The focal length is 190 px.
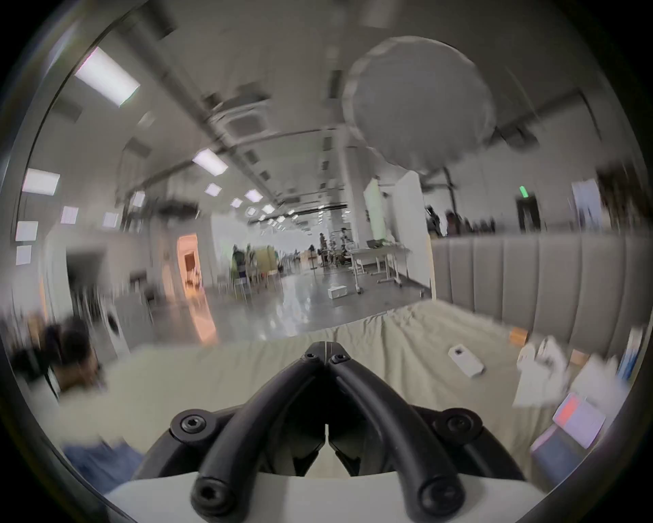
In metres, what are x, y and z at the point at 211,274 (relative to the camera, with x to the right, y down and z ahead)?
(-4.022, 0.436, 5.936)

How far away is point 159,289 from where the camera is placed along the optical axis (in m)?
5.290

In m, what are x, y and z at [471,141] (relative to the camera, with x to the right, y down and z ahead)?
(0.801, -0.666, 0.732)

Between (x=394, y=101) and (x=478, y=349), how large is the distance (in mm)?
1188

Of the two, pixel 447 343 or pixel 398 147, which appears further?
pixel 398 147

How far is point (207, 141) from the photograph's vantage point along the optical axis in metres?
3.012

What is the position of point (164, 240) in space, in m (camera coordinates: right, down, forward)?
(-6.051, -0.800, 5.505)

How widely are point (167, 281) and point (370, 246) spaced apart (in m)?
7.080

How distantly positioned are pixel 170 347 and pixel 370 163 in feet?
20.249

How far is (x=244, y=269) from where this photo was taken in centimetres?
584.2

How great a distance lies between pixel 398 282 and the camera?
334.5 centimetres

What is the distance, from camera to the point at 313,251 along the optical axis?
661.1 cm

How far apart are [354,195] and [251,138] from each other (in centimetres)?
294.9

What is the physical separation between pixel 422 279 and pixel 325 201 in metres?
4.768

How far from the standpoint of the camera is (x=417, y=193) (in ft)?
7.852

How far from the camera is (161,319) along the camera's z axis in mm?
3895

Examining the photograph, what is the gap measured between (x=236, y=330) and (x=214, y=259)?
428.1 cm

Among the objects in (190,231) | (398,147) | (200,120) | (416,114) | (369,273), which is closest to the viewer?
(416,114)

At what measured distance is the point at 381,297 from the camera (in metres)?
2.907

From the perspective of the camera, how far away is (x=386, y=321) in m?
0.883

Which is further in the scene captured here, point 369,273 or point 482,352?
point 369,273

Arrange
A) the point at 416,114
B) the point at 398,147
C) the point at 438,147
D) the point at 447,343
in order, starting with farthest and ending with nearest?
the point at 398,147 → the point at 438,147 → the point at 416,114 → the point at 447,343

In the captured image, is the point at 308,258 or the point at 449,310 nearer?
the point at 449,310
